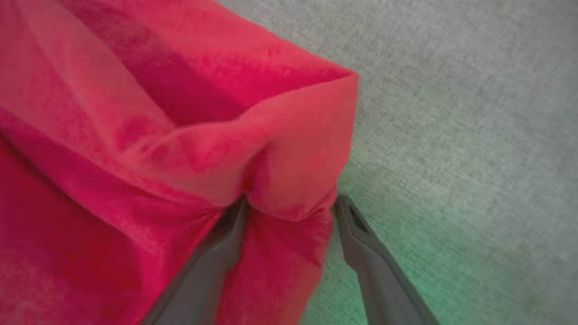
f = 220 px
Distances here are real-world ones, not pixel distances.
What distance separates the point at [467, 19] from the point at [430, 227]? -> Approximately 90 mm.
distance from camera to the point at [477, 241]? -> Close to 84 mm.
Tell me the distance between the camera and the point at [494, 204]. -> Approximately 84 mm.
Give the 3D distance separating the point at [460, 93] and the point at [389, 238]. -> My estimate is 65 mm.
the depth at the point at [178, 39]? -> That's 97 mm.
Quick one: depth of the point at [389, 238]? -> I'd say 88 mm.
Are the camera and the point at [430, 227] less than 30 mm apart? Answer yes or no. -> No.
